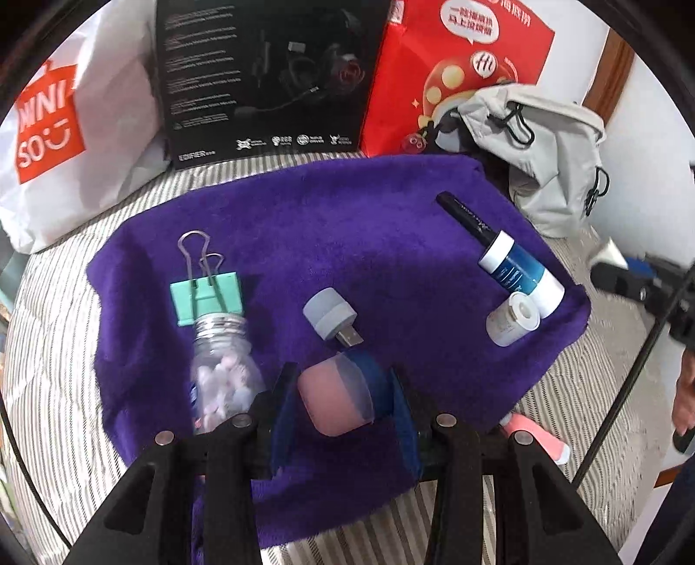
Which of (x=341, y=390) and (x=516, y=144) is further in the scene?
(x=516, y=144)

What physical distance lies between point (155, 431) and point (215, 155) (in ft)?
0.85

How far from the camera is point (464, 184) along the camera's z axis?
24.3cm

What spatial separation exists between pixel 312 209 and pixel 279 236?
0.121 feet

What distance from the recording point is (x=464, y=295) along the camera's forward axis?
0.18 metres

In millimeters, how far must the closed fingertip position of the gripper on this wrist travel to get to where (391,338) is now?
43

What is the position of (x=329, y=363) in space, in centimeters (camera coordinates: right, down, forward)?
(-0.6, 2.7, 11.5)

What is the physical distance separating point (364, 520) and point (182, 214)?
221mm

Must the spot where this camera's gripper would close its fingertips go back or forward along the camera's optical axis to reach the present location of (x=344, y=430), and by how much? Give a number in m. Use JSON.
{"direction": "back", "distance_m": 0.022}

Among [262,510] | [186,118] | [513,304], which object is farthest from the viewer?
[186,118]

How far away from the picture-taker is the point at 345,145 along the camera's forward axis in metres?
0.27

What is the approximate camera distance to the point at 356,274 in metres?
0.18

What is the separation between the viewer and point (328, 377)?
110mm

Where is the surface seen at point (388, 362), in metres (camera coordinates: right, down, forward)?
(0.026, 0.035, 0.151)

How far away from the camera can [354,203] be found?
21.4 centimetres

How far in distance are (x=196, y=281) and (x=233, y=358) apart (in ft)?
0.18

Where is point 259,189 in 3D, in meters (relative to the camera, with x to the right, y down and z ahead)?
(-0.061, -0.081, 0.175)

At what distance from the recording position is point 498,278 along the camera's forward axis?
188 mm

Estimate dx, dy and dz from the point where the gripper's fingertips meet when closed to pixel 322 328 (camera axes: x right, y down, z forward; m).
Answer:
(-0.011, -0.020, 0.008)

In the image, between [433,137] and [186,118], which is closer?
[186,118]

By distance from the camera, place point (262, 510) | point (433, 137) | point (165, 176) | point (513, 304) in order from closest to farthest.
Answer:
point (262, 510)
point (513, 304)
point (165, 176)
point (433, 137)

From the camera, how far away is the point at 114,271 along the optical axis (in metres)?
0.12

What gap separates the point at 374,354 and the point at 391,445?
0.05 meters

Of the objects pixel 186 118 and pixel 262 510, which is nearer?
pixel 262 510

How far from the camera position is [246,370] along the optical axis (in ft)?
0.38

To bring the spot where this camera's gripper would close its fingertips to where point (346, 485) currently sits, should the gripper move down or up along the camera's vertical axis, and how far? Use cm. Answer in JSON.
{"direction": "down", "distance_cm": 5.8}

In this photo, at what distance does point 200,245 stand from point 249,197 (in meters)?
0.05
